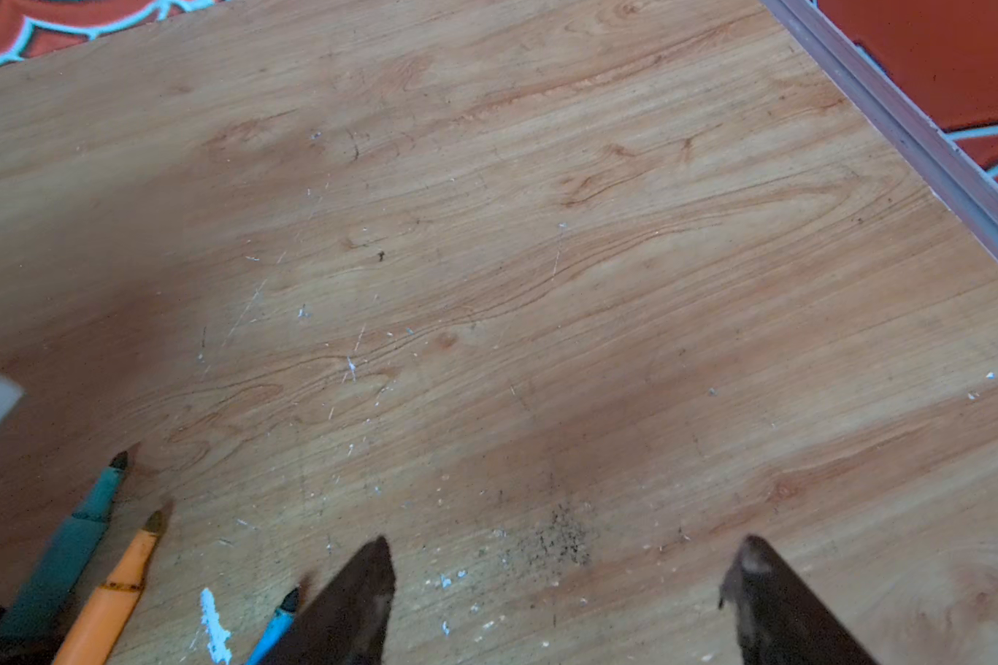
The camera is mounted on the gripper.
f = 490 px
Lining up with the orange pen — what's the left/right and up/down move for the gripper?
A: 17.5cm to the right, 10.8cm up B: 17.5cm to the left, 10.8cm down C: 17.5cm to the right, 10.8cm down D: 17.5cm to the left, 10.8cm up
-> B: 17.5cm to the left, 10.8cm down
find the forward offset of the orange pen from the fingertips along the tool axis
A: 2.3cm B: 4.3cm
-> B: 4.3cm
